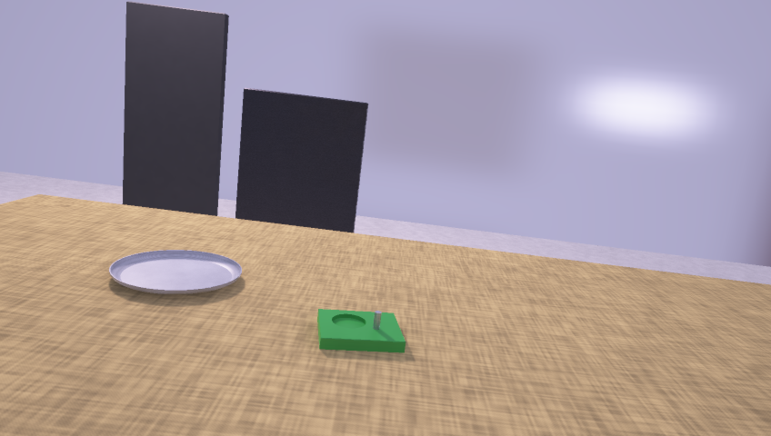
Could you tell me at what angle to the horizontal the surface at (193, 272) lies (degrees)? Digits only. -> 0
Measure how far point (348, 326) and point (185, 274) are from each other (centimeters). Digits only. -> 21.1
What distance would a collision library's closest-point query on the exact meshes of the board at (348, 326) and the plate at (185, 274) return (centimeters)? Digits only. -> 10.9
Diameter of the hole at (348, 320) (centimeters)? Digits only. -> 3.2
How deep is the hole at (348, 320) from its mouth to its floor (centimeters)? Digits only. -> 0.4
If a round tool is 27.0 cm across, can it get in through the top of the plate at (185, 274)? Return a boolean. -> false
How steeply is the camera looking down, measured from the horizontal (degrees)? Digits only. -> 12
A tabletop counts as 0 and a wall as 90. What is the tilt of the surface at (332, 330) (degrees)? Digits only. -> 2
